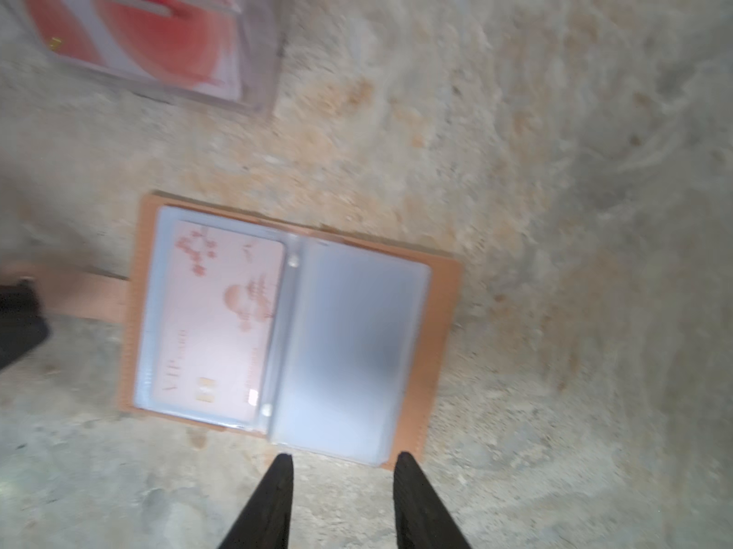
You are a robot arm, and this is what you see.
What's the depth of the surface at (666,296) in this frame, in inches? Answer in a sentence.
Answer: It's 6.8 in away.
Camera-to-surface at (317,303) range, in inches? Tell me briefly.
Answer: About 6.1 in from the camera.
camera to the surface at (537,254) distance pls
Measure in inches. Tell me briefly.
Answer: 6.5 in.
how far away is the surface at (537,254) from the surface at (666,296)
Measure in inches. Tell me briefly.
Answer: Just about 2.8 in.
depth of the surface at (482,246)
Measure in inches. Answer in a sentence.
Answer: I'd say 6.4 in.
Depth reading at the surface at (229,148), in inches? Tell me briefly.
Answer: Depth: 6.0 in.
